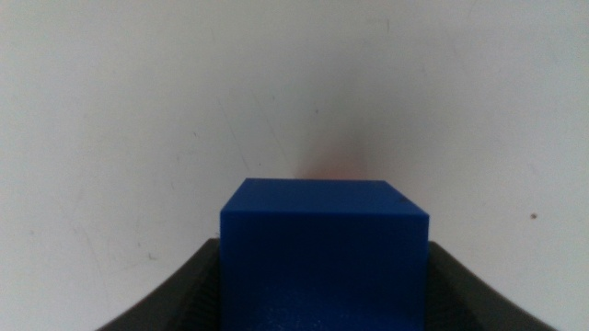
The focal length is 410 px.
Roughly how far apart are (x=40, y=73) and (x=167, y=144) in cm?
9.5

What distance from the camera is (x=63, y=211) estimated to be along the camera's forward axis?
0.26m

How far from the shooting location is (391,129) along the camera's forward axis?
0.859 ft

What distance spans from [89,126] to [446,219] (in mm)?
232

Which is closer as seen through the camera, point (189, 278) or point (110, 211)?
point (189, 278)

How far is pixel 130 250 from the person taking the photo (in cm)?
26.2

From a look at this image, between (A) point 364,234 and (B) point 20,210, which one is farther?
(B) point 20,210

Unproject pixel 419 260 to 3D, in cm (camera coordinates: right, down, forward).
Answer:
(3.3, 2.4, 10.6)

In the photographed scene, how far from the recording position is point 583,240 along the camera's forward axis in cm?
25.5

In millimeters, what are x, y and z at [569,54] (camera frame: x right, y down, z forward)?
(177, -71, 262)

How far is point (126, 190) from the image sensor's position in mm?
264

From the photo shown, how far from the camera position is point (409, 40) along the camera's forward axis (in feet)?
0.87

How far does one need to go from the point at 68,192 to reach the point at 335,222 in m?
0.21

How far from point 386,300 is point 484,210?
0.17m

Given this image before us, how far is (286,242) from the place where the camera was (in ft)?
0.37

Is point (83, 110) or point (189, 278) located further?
point (83, 110)

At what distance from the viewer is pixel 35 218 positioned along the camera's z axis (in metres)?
0.26
